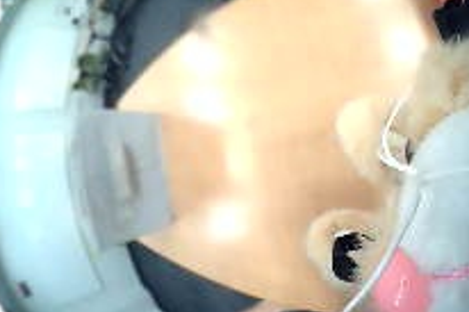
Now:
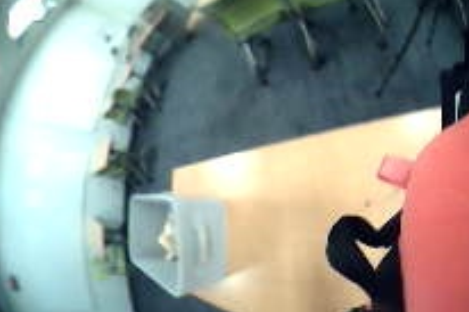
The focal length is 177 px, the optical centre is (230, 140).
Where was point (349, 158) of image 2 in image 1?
[337, 12]
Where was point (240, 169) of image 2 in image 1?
[180, 74]
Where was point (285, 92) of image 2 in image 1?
hidden
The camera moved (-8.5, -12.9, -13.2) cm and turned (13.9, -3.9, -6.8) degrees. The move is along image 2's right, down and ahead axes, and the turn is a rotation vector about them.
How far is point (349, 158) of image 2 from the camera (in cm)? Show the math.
In image 1: (337, 12)
Lens distortion: too large to triangulate
Depth ≈ 30.9 cm
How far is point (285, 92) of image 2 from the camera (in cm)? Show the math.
In image 1: hidden, so can't triangulate
Depth ≈ 121.0 cm
